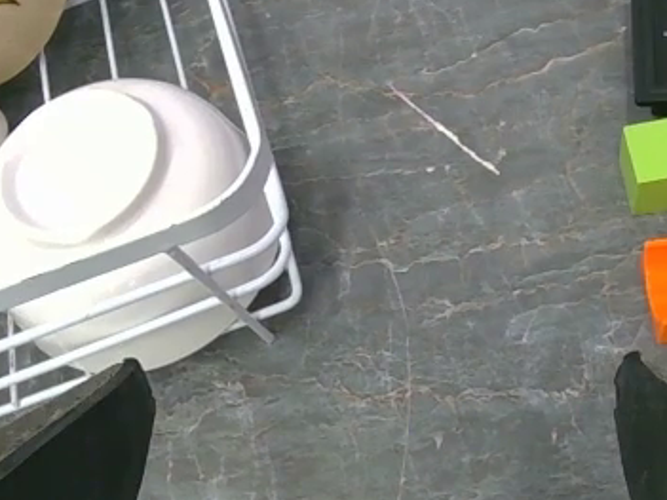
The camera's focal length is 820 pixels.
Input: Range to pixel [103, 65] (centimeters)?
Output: 40.7 centimeters
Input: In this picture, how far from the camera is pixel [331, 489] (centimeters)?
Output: 28.3 centimeters
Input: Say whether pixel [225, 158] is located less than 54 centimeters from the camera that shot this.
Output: yes
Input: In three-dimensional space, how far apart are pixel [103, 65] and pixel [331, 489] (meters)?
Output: 0.239 meters
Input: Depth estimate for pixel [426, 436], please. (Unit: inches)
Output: 11.2 inches
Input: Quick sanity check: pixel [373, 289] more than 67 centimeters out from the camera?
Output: no
